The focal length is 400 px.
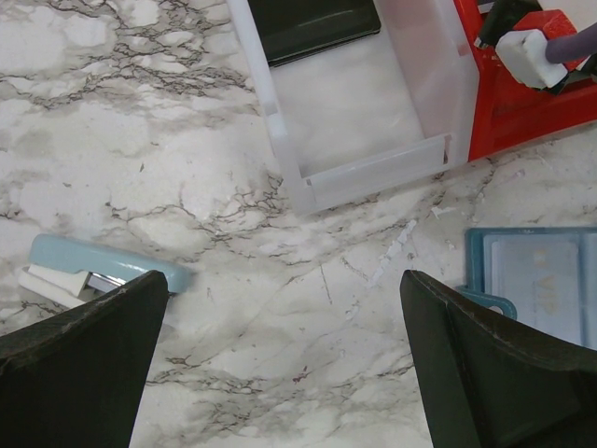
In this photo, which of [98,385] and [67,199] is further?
[67,199]

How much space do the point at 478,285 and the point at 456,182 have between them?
0.076 metres

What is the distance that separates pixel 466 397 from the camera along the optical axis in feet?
0.302

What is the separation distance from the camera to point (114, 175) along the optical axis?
0.968 ft

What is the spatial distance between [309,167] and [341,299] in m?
0.098

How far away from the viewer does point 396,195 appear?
0.294m

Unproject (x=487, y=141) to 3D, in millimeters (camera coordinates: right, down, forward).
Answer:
(121, -53, 256)

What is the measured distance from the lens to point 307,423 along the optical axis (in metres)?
0.284

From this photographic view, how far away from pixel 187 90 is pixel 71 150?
0.312 feet

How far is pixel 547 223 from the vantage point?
11.53 inches

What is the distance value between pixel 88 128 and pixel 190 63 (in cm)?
8.9

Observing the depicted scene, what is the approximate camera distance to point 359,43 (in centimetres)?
30.0

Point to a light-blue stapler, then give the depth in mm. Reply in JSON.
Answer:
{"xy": [97, 266], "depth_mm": 263}

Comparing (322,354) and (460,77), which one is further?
(322,354)

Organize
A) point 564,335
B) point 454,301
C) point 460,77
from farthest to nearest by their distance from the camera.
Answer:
point 564,335
point 460,77
point 454,301

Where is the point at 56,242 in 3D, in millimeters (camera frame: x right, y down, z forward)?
(-158, 12, 265)

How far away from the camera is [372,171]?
253 millimetres

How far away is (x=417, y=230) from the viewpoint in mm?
293
